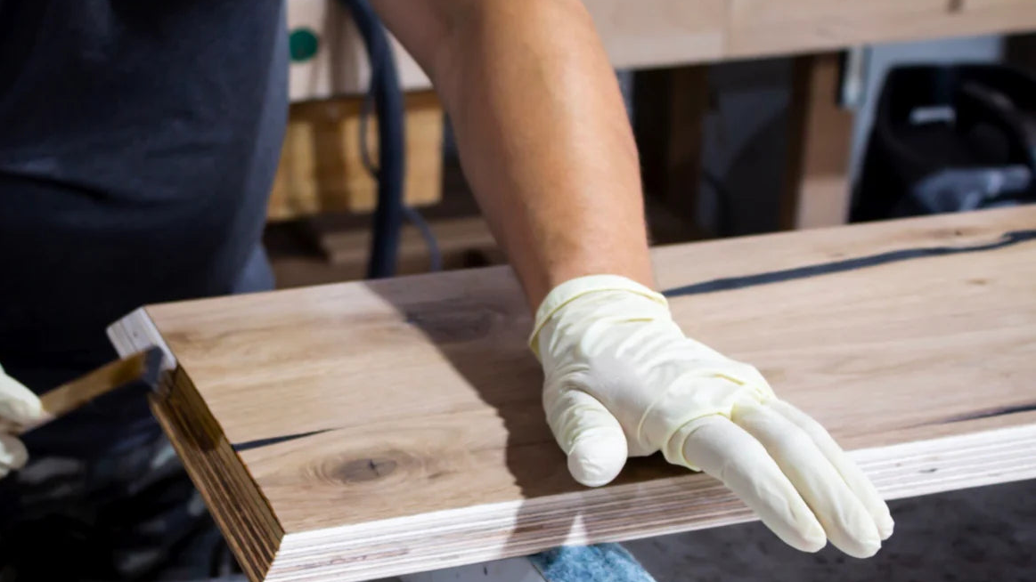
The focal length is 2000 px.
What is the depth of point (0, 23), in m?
1.21
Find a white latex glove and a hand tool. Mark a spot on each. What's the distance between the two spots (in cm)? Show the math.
White latex glove: at (690, 415), depth ≈ 97.5 cm
Hand tool: at (53, 408), depth ≈ 114.7 cm
Difference across the image ≈ 33.7 cm
Depth difference = 114.7 - 97.5 = 17.2 cm
Total distance = √(difference across the image² + depth difference²) = √(33.7² + 17.2²) = 37.8 cm
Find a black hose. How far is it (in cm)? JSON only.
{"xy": [380, 99], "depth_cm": 171.4}
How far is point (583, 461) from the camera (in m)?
0.95
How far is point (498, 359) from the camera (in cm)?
107.8
